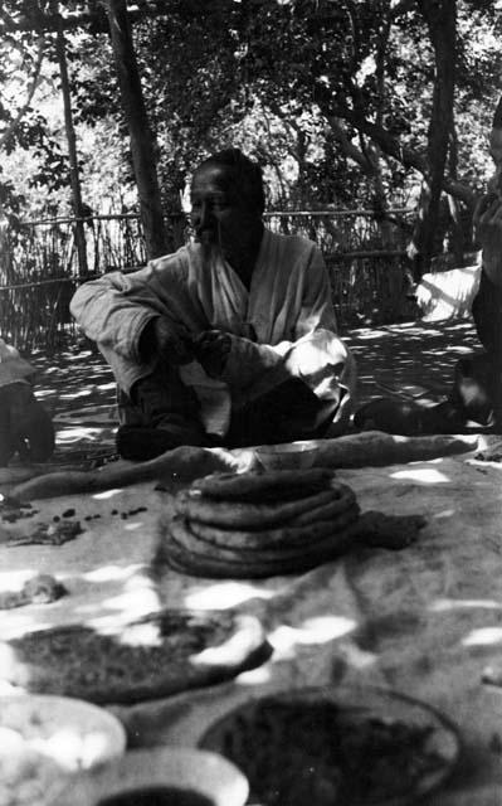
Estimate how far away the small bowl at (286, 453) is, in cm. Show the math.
Opposite edges: (254, 457), (316, 454)
True size ≈ 24.7 cm
Size in pixels = sqrt((316 - 254)^2 + (457 - 454)^2) = 62 px
Focal length ≈ 990 px
Depth = focal length * true size / size in pixels = 990 * 24.7 / 62 = 394.4 cm
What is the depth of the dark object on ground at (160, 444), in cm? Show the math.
Opposite edges: (115, 443), (203, 443)
True size ≈ 36.8 cm
Size in pixels = 203 - 115 = 88 px
Depth = focal length * true size / size in pixels = 990 * 36.8 / 88 = 414.0 cm
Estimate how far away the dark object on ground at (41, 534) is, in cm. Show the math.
Opposite edges: (4, 533), (82, 533)
True size ≈ 24.9 cm
Size in pixels = 82 - 4 = 78 px
Depth = focal length * true size / size in pixels = 990 * 24.9 / 78 = 316.0 cm
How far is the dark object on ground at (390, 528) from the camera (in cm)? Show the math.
Opposite edges: (359, 522), (423, 528)
True size ≈ 19.2 cm
Size in pixels = sqrt((423 - 359)^2 + (528 - 522)^2) = 64 px
Depth = focal length * true size / size in pixels = 990 * 19.2 / 64 = 297.0 cm
